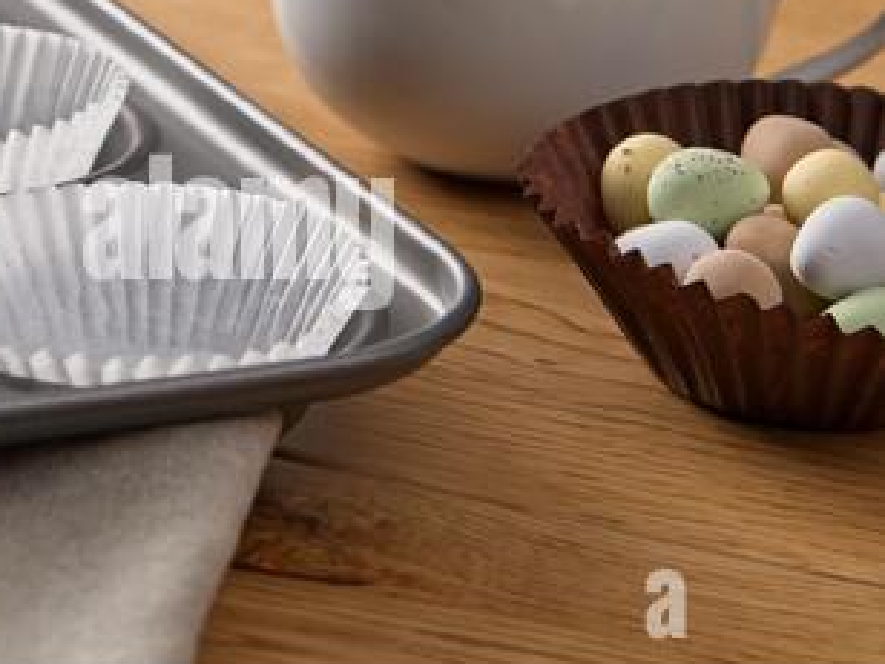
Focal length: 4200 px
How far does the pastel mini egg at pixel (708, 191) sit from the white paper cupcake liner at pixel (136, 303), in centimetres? Looks like 9.9 cm.
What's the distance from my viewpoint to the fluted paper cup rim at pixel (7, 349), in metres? Close to 0.669 m.
